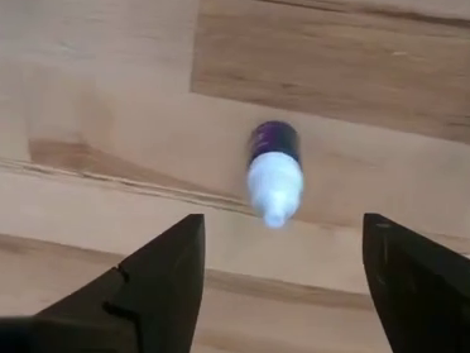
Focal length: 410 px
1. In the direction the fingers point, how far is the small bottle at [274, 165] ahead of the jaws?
Approx. 2.4cm.
